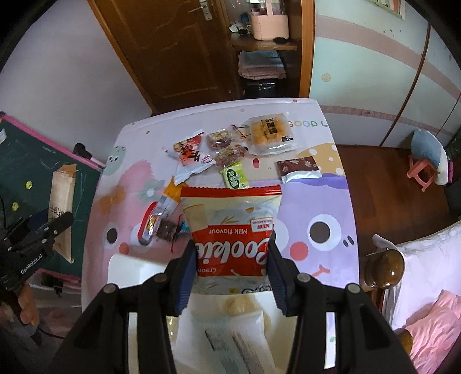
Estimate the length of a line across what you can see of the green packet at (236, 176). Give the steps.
Physical size ≈ 4.1 cm
Edges: (224, 181), (244, 174)
Apparent size = sqrt((244 - 224)^2 + (181 - 174)^2) = 21 px
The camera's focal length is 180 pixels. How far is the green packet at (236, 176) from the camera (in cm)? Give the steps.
Depth = focal length * physical size / apparent size = 180 * 4.1 / 21 = 35.1 cm
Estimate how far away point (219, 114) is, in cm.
44.2
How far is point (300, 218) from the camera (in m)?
0.296
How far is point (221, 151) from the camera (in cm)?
35.4
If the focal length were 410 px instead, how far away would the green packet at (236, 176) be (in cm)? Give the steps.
Depth = focal length * physical size / apparent size = 410 * 4.1 / 21 = 80.0 cm
